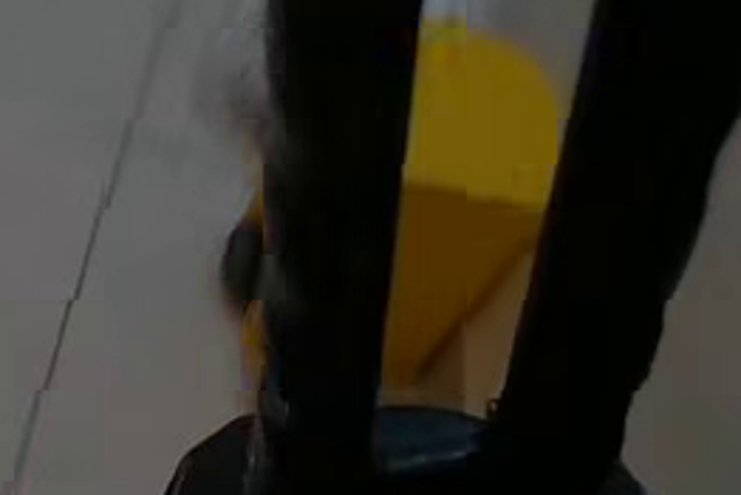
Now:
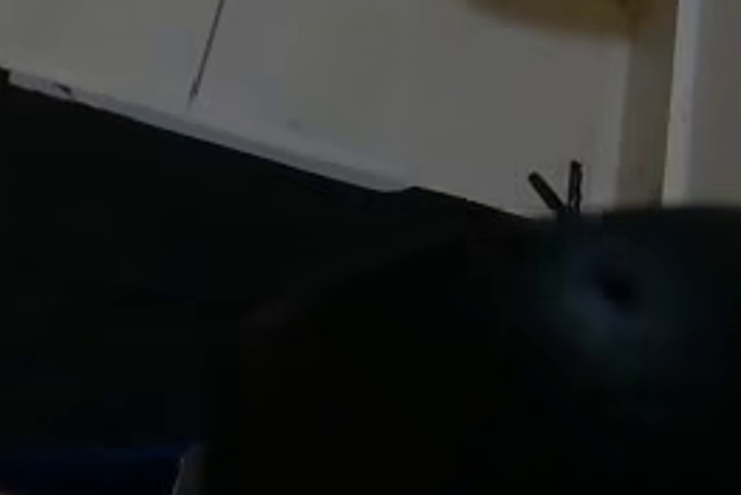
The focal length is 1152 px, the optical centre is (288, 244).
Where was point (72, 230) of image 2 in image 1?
out of view
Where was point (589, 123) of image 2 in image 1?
out of view
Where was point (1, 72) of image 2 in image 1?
out of view
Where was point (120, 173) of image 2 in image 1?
out of view
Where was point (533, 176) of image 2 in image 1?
out of view
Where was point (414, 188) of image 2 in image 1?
out of view
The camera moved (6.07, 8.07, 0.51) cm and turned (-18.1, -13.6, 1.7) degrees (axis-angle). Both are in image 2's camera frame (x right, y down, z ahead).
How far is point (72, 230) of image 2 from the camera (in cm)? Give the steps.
Same point in image 1: out of view, so can't triangulate
Estimated depth ≈ 78.8 cm
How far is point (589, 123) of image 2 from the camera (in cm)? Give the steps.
Same point in image 1: out of view, so can't triangulate
Estimated depth ≈ 89.4 cm
